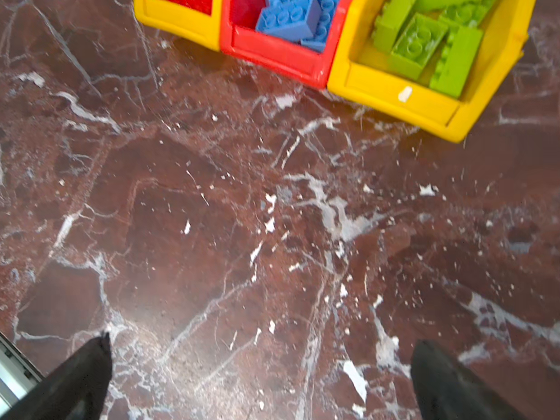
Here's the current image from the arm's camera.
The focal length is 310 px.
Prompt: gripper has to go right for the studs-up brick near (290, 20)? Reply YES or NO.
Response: YES

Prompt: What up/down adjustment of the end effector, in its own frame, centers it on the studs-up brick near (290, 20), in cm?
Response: up 8.1 cm

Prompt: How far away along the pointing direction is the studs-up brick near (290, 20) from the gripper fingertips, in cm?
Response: 28.1 cm

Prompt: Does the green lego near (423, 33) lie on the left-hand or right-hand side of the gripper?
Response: right

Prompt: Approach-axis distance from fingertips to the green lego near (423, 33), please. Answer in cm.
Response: 25.1 cm

